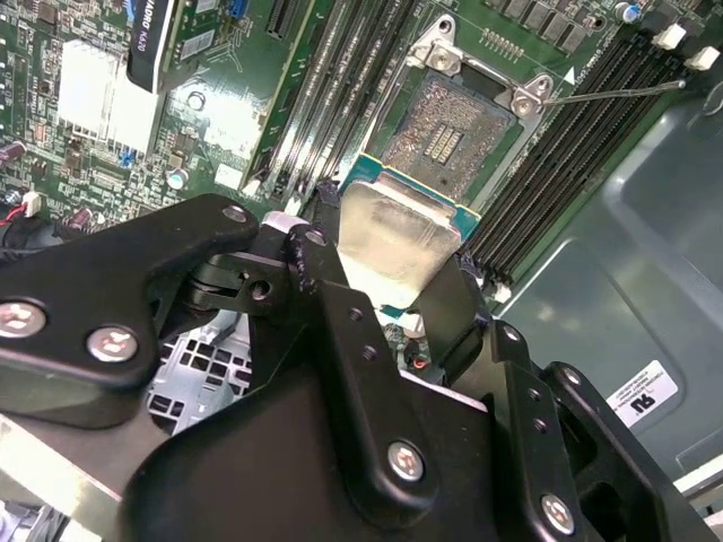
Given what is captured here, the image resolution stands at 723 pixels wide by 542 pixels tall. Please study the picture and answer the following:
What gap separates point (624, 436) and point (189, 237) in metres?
0.10

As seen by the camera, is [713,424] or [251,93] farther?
[251,93]

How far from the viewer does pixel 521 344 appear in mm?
117

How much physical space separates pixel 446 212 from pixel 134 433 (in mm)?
108

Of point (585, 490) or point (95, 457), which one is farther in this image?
point (585, 490)

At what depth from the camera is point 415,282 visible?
0.16 meters

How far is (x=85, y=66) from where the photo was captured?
20.6 cm

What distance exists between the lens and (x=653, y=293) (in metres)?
0.19

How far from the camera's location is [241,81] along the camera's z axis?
0.22 metres

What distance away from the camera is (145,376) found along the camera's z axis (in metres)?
0.06

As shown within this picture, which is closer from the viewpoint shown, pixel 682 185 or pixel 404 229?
pixel 404 229

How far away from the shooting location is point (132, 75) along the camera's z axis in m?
0.15

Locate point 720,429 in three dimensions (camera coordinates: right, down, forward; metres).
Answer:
(0.118, 0.052, 0.145)

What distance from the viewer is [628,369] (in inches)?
7.45

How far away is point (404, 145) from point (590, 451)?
0.17 m

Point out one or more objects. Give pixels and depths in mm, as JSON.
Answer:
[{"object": "thin locking lever", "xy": [628, 92], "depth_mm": 209}, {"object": "cpu", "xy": [398, 226], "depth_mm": 143}]

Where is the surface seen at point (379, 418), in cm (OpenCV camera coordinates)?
(0.3, 2.2, 6.6)

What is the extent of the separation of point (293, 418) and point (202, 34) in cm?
15.6
